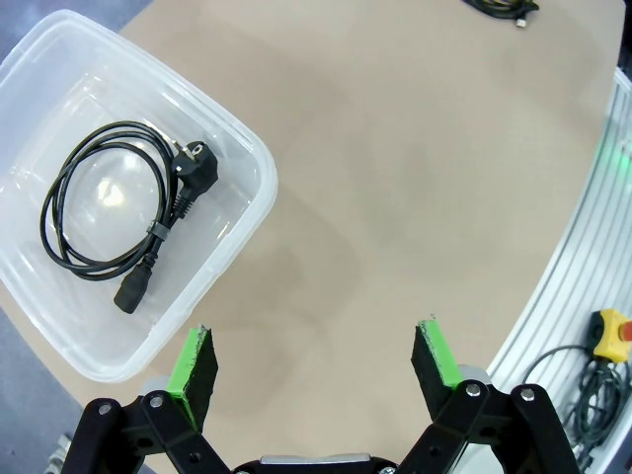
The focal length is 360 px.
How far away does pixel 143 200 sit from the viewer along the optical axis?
1.082 feet

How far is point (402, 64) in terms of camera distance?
372 mm

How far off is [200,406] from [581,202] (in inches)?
26.60

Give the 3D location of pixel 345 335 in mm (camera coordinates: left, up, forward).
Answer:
(-28, -87, 330)

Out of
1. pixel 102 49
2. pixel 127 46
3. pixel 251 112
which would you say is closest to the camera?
pixel 127 46

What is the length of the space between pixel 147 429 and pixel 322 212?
27.9 cm

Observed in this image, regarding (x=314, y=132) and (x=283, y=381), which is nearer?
(x=283, y=381)

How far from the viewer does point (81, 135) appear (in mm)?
333

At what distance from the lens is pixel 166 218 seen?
0.983 ft

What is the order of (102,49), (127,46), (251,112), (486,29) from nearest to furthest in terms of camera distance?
(127,46), (102,49), (251,112), (486,29)

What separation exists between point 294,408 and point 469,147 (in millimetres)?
328

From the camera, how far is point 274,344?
0.326m

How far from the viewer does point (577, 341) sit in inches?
19.21

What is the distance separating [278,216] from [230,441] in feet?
0.753

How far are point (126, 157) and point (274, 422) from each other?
30.7 centimetres

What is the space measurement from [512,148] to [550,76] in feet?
0.522

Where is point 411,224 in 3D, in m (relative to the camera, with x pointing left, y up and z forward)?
(-0.095, 0.018, 0.347)

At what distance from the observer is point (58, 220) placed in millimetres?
300

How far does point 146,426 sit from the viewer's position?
82 millimetres

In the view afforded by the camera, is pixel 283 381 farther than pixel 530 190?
No

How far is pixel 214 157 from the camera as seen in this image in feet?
0.986

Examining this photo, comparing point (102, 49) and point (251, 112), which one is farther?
point (251, 112)

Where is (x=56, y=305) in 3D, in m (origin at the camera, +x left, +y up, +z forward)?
(0.284, -0.069, 0.318)
